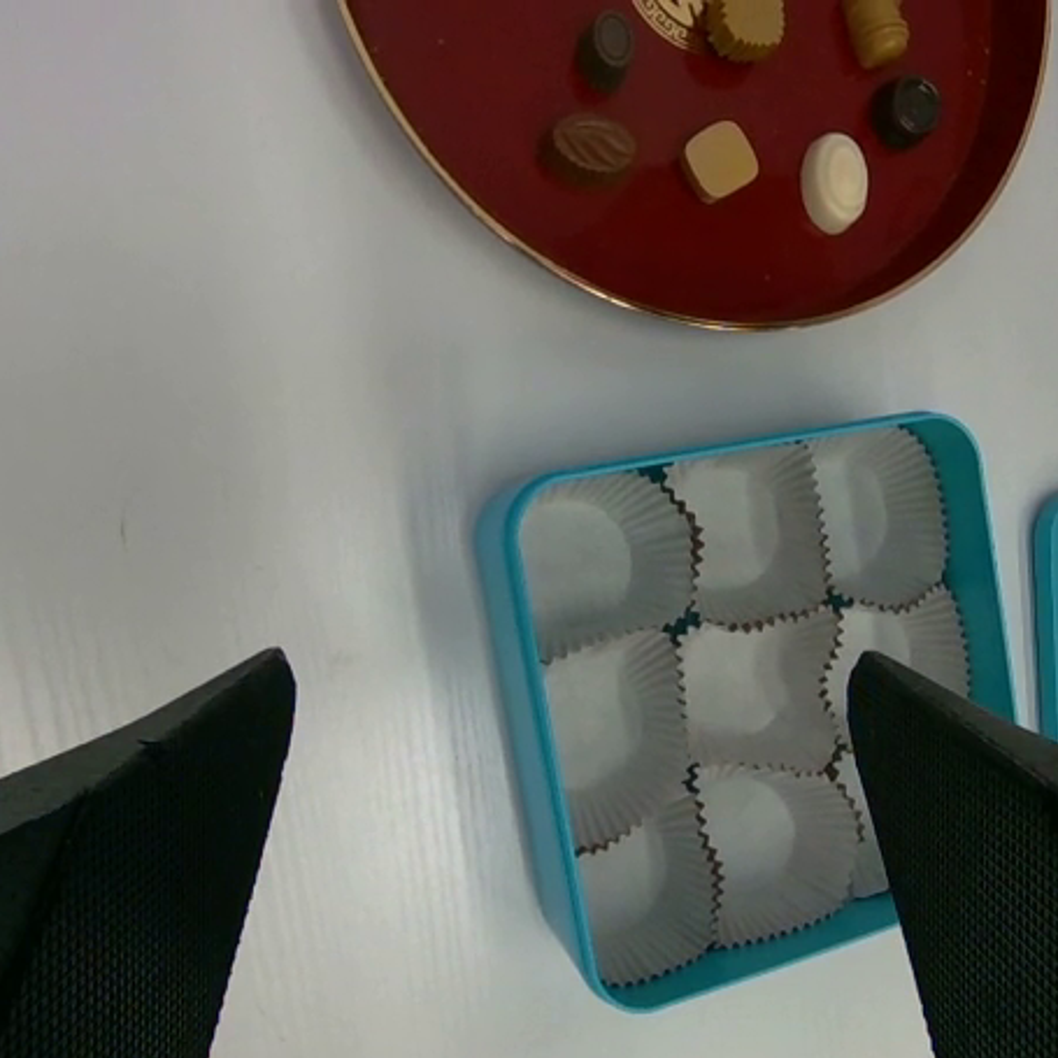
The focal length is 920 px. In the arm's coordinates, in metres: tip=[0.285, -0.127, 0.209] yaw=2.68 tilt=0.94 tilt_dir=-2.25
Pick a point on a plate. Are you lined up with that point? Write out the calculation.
Plate: at (473, 94)
Going straight down, the gripper lands at: (424, 628)
Offset right in the image ≈ 0.014 m
Offset up in the image ≈ 0.195 m
Image right, in the arm's axes = (cos(yaw), sin(yaw)) = (cos(2.68), sin(2.68)) = (-0.895, 0.445)
Image up, in the arm's axes = (-sin(yaw), cos(yaw)) = (-0.445, -0.895)
Move = offset right × image right + offset up × image up = 0.014 × (-0.895, 0.445) + 0.195 × (-0.445, -0.895) = (-0.099, -0.168) m
Target = tip + move = (0.285, -0.127) + (-0.099, -0.168) = (0.186, -0.295) m
Distance to move = √((-0.099)² + (-0.168)²) = 0.195 m
Lined up (within 0.02 m)? 0.195 ≥ 0.02, so no
